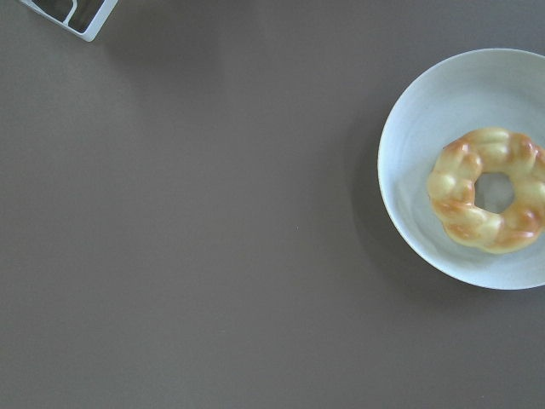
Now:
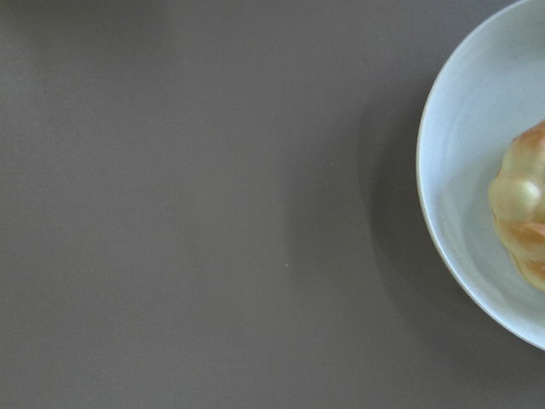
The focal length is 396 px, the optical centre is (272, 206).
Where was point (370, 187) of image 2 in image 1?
[352, 178]
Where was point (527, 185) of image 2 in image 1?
[447, 176]
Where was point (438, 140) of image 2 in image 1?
[396, 147]
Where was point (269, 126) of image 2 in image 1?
[287, 138]
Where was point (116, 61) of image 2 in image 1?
[187, 95]
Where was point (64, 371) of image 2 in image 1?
[156, 292]
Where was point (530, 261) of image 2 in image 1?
[449, 224]
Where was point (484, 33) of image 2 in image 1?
[424, 79]
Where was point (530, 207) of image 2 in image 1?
[448, 190]
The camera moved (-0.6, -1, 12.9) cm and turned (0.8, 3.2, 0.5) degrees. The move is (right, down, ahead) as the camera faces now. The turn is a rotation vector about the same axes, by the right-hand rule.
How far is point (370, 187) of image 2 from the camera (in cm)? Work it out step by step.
In image 1: (352, 178)
Lens distortion: small
Corrected for the turn = (352, 178) rotated by (-0.8, -3.2, -0.5) degrees = (329, 183)
Disparity in x = 329 - 370 = -41 px
Pixels from centre = 329 - 272 = 57 px
Depth = (focal length * move right - pixels from centre * move ahead) / disparity = (396 * (-0.6) - 57 * 12.9) / (-41) = (-237.6 - 735.3) / (-41) = -972.9 / (-41) = 23.7 cm
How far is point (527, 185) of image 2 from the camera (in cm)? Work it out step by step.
In image 1: (447, 176)
Lens distortion: small
Corrected for the turn = (447, 176) rotated by (-0.8, -3.2, -0.5) degrees = (421, 181)
Disparity in x = 421 - 527 = -106 px
Pixels from centre = 421 - 272 = 149 px
Depth = (focal length * move right - pixels from centre * move ahead) / disparity = (396 * (-0.6) - 149 * 12.9) / (-106) = (-237.6 - 1922.1) / (-106) = -2159.7 / (-106) = 20.4 cm
